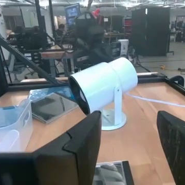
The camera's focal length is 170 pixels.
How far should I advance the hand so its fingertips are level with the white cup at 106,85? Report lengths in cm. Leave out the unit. 26.8
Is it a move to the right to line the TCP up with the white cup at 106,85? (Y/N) N
